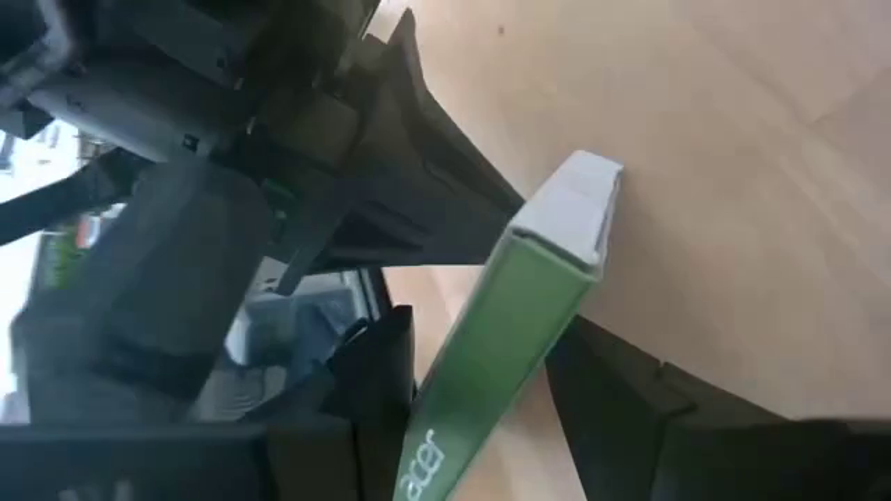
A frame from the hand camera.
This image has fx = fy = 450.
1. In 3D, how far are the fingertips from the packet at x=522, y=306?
41 millimeters
